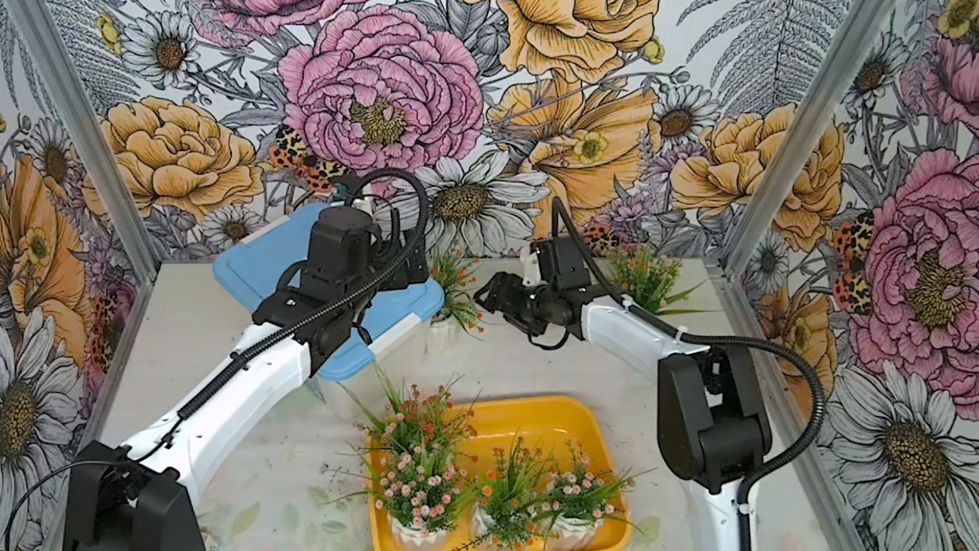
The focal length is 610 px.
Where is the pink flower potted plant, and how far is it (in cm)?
(579, 502), 77.0 cm
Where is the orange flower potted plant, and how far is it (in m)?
(512, 506), 0.759 m
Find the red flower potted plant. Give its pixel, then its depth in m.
(439, 414), 0.878 m
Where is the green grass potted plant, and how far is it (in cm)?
(660, 283), 99.4 cm
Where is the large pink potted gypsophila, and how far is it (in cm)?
(418, 485), 78.3 cm
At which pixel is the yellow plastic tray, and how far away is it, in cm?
(555, 428), 97.5 cm
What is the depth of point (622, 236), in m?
1.25
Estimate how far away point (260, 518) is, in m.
0.91
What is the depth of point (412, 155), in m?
1.10
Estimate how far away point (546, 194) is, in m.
1.17
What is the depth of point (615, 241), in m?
1.26
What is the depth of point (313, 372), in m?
0.61
